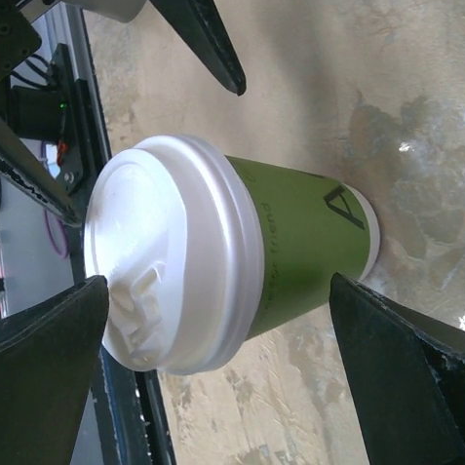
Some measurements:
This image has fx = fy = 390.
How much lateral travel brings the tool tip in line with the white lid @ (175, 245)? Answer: Left 0.5 inches
